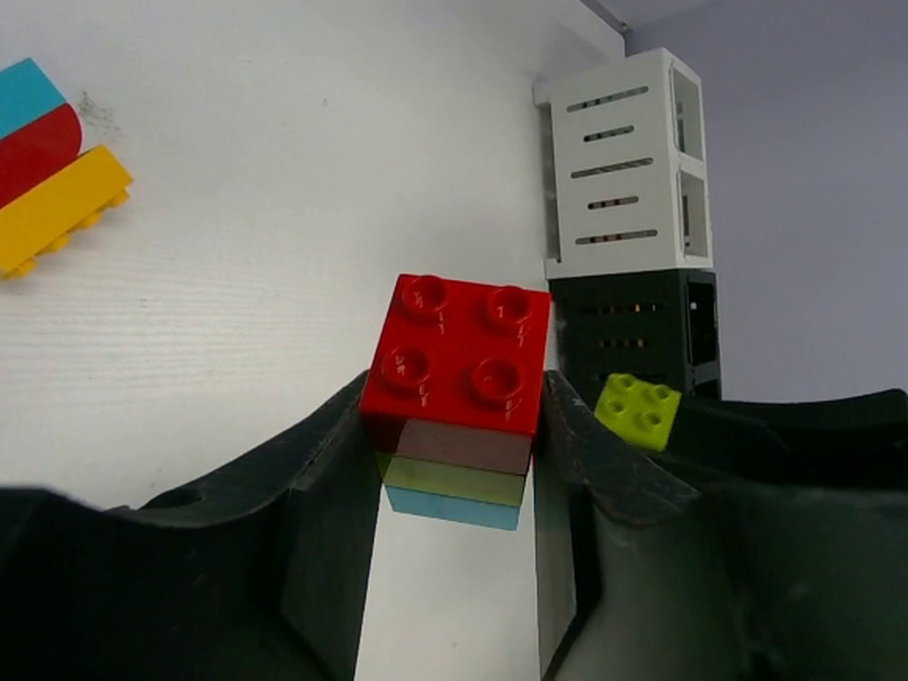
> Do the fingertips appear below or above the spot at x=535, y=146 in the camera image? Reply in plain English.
The fingertips appear below the spot at x=535, y=146 in the camera image.
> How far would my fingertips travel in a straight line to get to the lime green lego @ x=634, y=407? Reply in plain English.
14.5 centimetres in a straight line.
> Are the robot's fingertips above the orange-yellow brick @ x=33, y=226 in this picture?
No.
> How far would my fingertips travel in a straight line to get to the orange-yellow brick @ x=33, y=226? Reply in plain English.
18.8 centimetres in a straight line.
